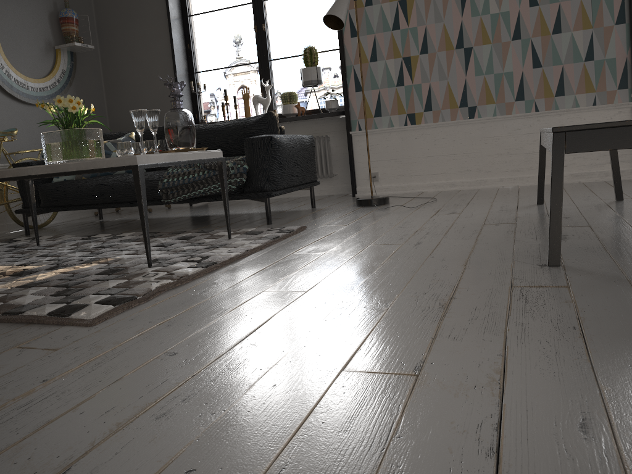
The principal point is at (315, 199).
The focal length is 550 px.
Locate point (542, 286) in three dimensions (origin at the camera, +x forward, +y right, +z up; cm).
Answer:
(160, 66, -25)

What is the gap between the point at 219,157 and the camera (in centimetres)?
293

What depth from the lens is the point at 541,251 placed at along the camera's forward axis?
2.04 meters

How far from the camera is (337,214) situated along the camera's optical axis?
378 centimetres

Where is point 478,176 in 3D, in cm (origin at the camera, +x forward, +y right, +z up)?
(468, 139, 20)

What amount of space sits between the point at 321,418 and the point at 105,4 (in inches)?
233

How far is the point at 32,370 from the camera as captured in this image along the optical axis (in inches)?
50.7

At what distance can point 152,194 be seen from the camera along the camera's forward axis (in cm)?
381

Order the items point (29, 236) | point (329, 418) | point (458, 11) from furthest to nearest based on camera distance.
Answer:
point (458, 11) > point (29, 236) > point (329, 418)

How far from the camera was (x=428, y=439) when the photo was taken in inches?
32.9

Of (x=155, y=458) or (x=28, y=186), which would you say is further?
(x=28, y=186)

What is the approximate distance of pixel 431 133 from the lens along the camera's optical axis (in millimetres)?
4773

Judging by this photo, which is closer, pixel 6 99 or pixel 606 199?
pixel 606 199

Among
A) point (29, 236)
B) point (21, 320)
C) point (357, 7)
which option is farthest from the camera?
point (357, 7)

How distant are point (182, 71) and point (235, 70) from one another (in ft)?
115

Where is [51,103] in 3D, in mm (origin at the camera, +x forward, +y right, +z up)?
(2986, -1446, 523)

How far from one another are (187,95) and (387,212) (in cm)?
301

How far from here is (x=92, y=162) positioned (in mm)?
2411

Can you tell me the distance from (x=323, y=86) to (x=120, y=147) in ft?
116

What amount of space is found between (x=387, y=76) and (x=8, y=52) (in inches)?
134

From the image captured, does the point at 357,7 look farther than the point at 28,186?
Yes

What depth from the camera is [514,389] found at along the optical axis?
0.97m

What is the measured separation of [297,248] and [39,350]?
4.33 feet
